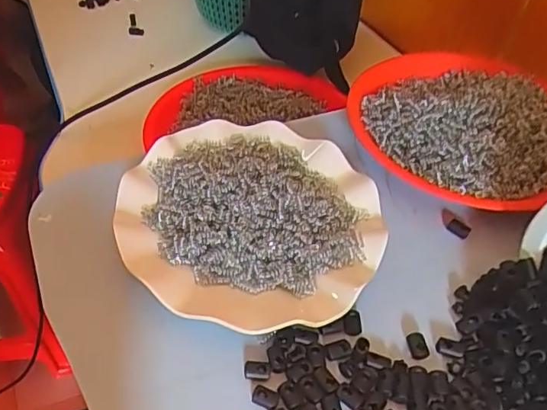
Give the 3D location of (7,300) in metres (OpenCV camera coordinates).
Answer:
(-0.612, 0.220, 1.068)

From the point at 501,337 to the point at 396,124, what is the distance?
18.0 centimetres

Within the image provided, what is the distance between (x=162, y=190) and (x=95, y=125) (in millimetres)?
236

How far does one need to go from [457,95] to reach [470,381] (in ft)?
0.803

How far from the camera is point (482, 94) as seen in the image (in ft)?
1.452

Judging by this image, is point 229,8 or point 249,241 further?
point 229,8

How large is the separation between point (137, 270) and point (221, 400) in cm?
9.5

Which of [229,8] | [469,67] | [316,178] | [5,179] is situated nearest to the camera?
[316,178]

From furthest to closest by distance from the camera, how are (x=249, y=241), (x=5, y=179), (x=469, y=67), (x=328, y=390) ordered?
(x=5, y=179), (x=469, y=67), (x=249, y=241), (x=328, y=390)

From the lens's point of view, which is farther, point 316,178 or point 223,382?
point 316,178

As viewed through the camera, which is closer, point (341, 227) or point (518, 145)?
point (341, 227)

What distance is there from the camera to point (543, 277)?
12.96 inches

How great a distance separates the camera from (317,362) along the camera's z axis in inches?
11.90

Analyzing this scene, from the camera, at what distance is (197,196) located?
1.159 feet

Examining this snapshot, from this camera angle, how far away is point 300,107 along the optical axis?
0.554m

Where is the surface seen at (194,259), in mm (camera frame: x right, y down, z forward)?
(-53, 37, 329)

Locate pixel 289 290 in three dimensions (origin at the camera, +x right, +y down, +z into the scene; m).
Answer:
(0.009, 0.055, 0.322)

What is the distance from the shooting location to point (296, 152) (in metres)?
0.404

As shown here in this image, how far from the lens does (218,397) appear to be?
287mm

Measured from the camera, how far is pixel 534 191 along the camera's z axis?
0.402m

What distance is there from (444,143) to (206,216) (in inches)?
7.68

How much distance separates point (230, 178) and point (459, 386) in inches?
7.63

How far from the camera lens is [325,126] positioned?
46.0 centimetres
